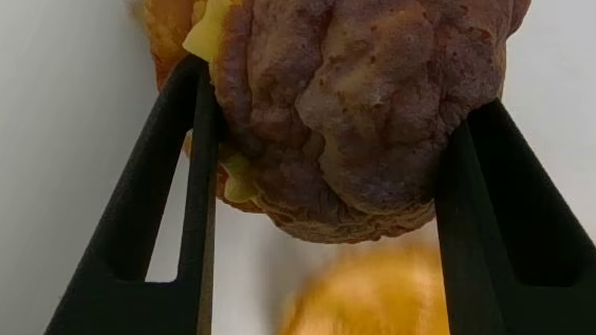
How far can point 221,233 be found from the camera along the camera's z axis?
0.289 meters

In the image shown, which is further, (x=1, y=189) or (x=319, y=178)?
(x=1, y=189)

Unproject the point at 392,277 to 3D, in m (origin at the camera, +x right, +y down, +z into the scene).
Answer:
(0.035, 0.041, 0.266)

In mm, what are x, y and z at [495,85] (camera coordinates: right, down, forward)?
(29, -12, 102)

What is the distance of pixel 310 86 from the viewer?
0.102 meters

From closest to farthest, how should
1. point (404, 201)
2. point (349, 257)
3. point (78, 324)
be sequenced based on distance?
point (78, 324) < point (404, 201) < point (349, 257)

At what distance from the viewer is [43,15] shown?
0.919ft

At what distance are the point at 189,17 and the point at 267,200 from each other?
39 millimetres

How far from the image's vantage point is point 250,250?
29.0 cm

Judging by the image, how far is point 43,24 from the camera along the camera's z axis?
0.280 m

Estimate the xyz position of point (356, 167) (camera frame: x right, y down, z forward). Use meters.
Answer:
(0.008, 0.000, 0.103)

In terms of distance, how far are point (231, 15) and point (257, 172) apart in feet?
0.086

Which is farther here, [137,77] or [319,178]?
[137,77]

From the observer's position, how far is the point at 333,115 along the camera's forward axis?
0.325 feet

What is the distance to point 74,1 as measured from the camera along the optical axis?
0.281m

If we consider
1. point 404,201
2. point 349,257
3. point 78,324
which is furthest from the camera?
point 349,257

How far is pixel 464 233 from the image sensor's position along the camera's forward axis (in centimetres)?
9.0

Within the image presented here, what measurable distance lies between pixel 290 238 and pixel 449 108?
197mm

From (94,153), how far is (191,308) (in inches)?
8.78

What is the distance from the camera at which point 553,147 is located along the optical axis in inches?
11.85

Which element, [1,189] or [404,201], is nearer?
[404,201]

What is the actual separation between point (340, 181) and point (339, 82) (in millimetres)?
16

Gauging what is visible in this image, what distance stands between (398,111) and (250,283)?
20.4cm
